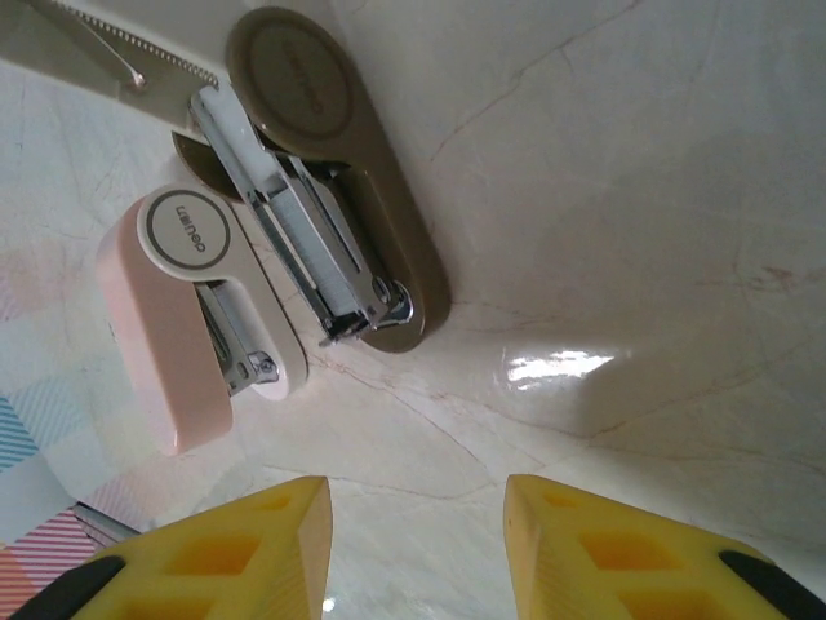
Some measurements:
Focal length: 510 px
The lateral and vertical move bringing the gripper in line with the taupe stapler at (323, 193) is 16mm to the left and 52mm up.
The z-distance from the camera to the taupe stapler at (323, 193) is 89mm.
